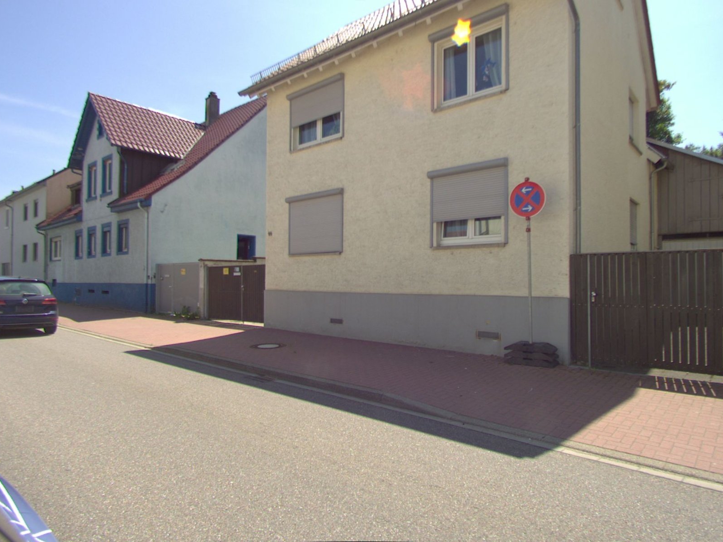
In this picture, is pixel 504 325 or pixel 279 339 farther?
pixel 279 339

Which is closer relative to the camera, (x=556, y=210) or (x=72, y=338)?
(x=556, y=210)

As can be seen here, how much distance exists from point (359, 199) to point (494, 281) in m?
3.81

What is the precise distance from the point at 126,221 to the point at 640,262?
18944 millimetres

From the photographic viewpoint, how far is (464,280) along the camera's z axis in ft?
28.1

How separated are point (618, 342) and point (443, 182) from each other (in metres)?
4.13

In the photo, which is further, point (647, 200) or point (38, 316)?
point (647, 200)

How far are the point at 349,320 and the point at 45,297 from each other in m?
7.92

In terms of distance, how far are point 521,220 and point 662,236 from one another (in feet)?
28.7

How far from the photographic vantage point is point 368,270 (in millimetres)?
10191

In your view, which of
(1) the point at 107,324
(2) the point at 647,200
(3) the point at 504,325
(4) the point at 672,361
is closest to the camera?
(4) the point at 672,361

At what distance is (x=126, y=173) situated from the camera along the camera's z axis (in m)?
20.0

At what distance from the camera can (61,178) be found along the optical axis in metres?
27.9

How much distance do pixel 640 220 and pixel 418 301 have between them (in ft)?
23.5

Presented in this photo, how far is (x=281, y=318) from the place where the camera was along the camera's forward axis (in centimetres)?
1216

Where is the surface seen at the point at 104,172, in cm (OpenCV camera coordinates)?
(-1201, -446, 2110)

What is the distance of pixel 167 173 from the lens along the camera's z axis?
2056 centimetres

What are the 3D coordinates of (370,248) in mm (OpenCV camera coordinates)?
(211, -489, 10168)

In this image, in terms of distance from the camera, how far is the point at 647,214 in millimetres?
12459

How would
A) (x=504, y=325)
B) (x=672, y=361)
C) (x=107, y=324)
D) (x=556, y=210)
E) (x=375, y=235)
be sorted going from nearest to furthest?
(x=672, y=361)
(x=556, y=210)
(x=504, y=325)
(x=375, y=235)
(x=107, y=324)

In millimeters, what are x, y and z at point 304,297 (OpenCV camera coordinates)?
(-1453, 662, 11556)

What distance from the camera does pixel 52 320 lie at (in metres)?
11.5

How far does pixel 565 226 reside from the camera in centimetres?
737
